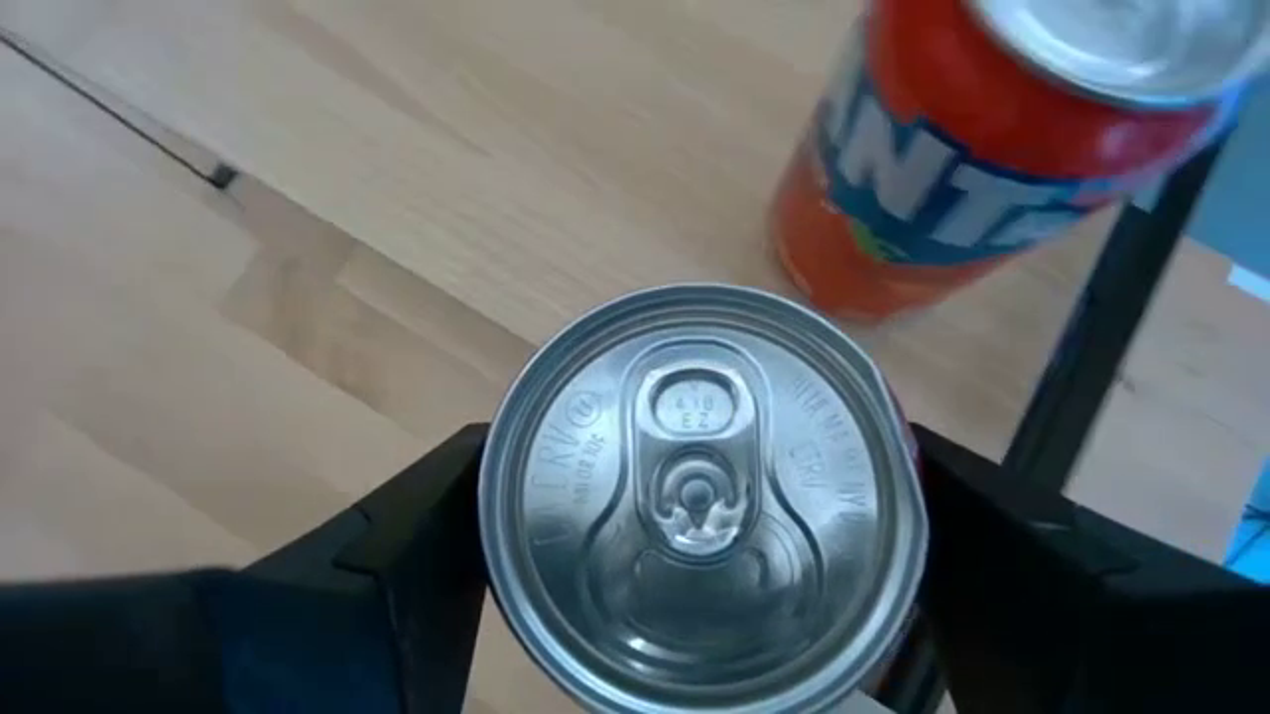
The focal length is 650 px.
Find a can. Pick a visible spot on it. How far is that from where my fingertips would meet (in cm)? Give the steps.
Where the fingertips would meet: pixel (697, 468), depth ≈ 10.9 cm
Can: pixel (703, 512), depth ≈ 7.6 cm
Ahead = object depth - fingertip depth = 7.6 - 10.9 = -3.3 cm
Right of the fingertips ≈ -0.2 cm
Down from the fingertips ≈ 0.0 cm
Distance = √(ahead² + right² + down²) = √((-3.3)² + (-0.2)² + 0.0²) = 3.3 cm
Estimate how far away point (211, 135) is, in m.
0.23
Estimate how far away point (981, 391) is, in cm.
21.3
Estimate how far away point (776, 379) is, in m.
0.08
